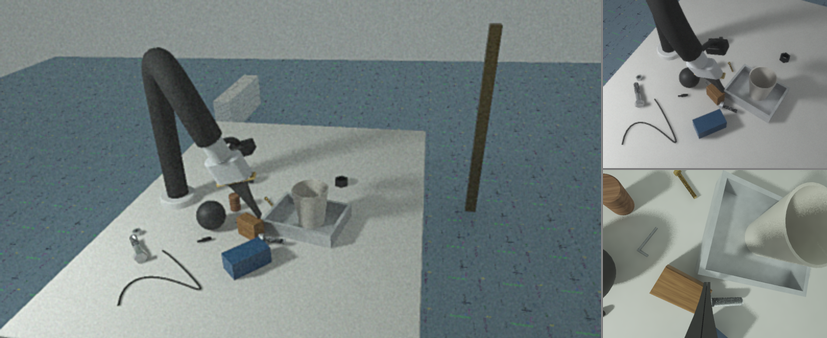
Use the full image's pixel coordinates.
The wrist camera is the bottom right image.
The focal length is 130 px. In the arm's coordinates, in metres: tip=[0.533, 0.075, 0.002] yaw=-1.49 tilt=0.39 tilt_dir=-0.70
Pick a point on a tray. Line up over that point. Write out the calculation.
Tray: pixel (733, 243)
Spot straight below the gripper: (705, 287)
Gap right in the image ≈ 0.049 m
Gap up in the image ≈ 0.051 m
Image right, in the arm's axes = (cos(yaw), sin(yaw)) = (cos(-1.49), sin(-1.49)) = (0.081, -0.997)
Image up, in the arm's axes = (-sin(yaw), cos(yaw)) = (0.997, 0.081)
Move = gap right · image right + gap up · image up = 0.049 · (0.081, -0.997) + 0.051 · (0.997, 0.081) = (0.055, -0.045) m
Target = tip + move = (0.533, 0.075) + (0.055, -0.045) = (0.588, 0.030) m
Distance to move = √(0.055² + (-0.045)²) = 0.071 m
Lined up already (within 0.02 m)? 0.071 ≥ 0.02, so no
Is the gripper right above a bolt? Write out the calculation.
Bolt: pixel (727, 301)
Spot straight below the gripper: (705, 287)
Gap right in the image ≈ 0.034 m
Gap up in the image ≈ -0.028 m
Image right, in the arm's axes = (cos(yaw), sin(yaw)) = (cos(-1.49), sin(-1.49)) = (0.081, -0.997)
Image up, in the arm's axes = (-sin(yaw), cos(yaw)) = (0.997, 0.081)
Move = gap right · image right + gap up · image up = 0.034 · (0.081, -0.997) + (-0.028) · (0.997, 0.081) = (-0.025, -0.036) m
Target = tip + move = (0.533, 0.075) + (-0.025, -0.036) = (0.508, 0.039) m
Distance to move = √((-0.025)² + (-0.036)²) = 0.044 m
Lined up (within 0.02 m)? 0.044 ≥ 0.02, so no
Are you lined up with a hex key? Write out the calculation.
Hex key: pixel (645, 242)
Spot straight below the gripper: (705, 287)
Gap right in the image ≈ -0.066 m
Gap up in the image ≈ 0.050 m
Image right, in the arm's axes = (cos(yaw), sin(yaw)) = (cos(-1.49), sin(-1.49)) = (0.081, -0.997)
Image up, in the arm's axes = (-sin(yaw), cos(yaw)) = (0.997, 0.081)
Move = gap right · image right + gap up · image up = -0.066 · (0.081, -0.997) + 0.050 · (0.997, 0.081) = (0.045, 0.070) m
Target = tip + move = (0.533, 0.075) + (0.045, 0.070) = (0.578, 0.145) m
Distance to move = √(0.045² + 0.070²) = 0.083 m
Lined up (within 0.02 m)? 0.083 ≥ 0.02, so no
